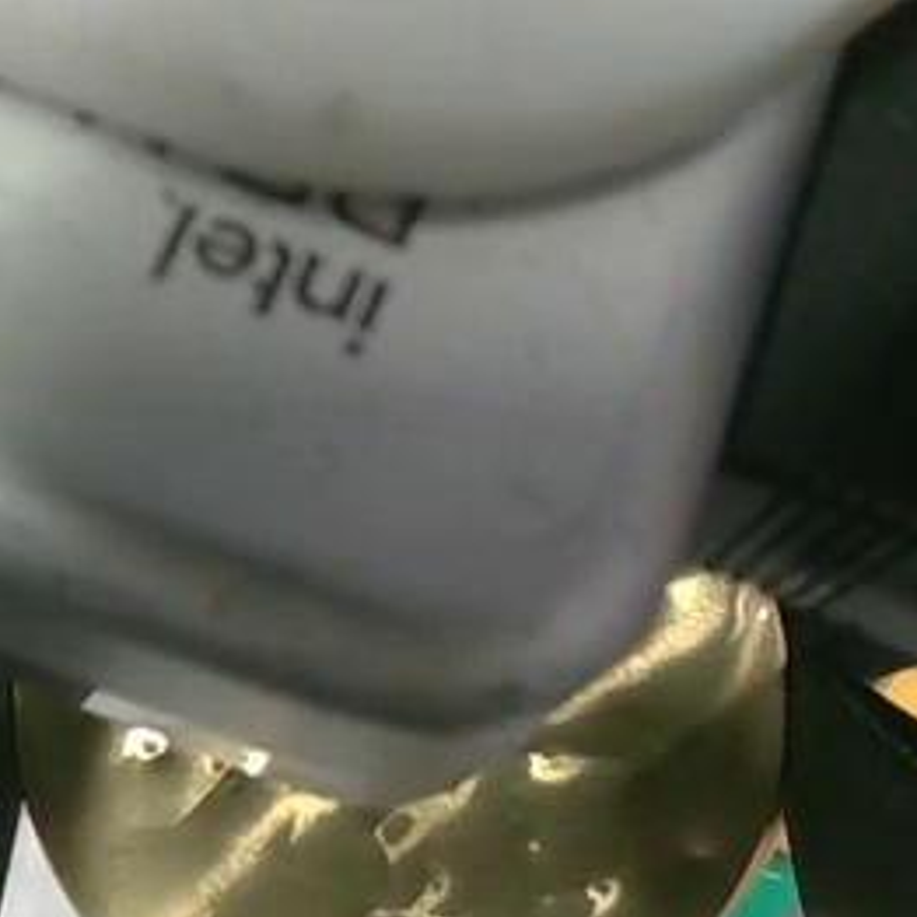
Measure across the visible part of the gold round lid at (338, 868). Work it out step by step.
Physical size: about 7.4 cm
Edges: (81, 915), (773, 791)
Apparent size = sqrt((773 - 81)^2 + (915 - 791)^2) = 703 px
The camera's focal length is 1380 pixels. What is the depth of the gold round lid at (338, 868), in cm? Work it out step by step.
Depth = focal length * physical size / apparent size = 1380 * 7.4 / 703 = 14.5 cm
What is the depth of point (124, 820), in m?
0.144
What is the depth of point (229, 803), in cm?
14.3
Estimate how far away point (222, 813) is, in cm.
14.4
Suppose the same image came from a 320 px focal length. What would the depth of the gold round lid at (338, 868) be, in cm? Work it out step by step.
Depth = focal length * physical size / apparent size = 320 * 7.4 / 703 = 3.4 cm
